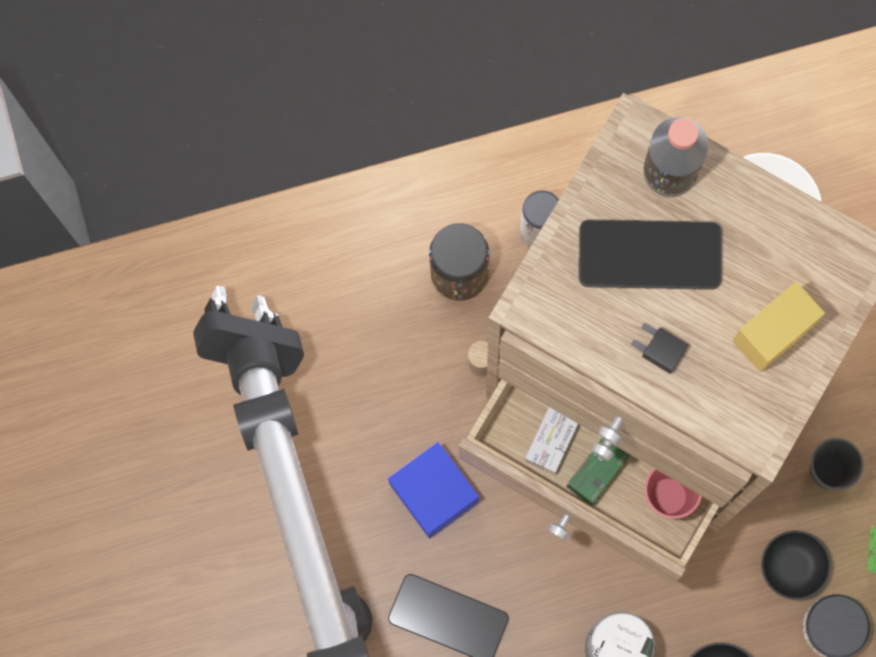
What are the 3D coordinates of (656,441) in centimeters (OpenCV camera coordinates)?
(24.8, 12.8, 267.1)

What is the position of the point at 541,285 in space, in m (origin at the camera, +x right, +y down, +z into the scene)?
(0.115, -0.048, 2.613)

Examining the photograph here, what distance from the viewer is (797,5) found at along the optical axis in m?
4.193

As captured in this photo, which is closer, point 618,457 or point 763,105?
point 618,457

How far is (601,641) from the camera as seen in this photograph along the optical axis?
3021 millimetres

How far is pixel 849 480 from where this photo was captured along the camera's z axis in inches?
122.69

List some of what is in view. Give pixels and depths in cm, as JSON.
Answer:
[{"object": "bowl", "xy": [796, 565], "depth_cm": 314.8}, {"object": "jar", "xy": [459, 261], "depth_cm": 307.8}]

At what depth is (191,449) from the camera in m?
3.192

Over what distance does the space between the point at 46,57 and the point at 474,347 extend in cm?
139.6

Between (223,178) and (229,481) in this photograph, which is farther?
(223,178)

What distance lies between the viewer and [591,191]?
2.631 m

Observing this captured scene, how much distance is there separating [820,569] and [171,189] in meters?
1.518

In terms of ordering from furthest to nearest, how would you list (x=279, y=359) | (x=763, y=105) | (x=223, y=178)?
(x=223, y=178) → (x=763, y=105) → (x=279, y=359)

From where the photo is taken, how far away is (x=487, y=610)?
314.0cm

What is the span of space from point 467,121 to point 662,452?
154.7 centimetres

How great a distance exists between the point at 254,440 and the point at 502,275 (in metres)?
0.510

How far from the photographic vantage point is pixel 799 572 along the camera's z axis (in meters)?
3.147

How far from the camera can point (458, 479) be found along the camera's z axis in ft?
10.172
